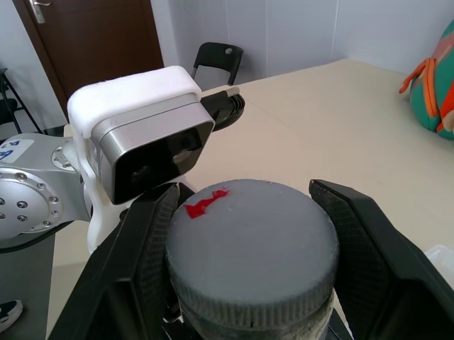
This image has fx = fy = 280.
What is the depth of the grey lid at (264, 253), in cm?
7.2
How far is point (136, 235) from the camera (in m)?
0.066
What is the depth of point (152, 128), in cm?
9.2
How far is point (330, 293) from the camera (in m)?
0.071
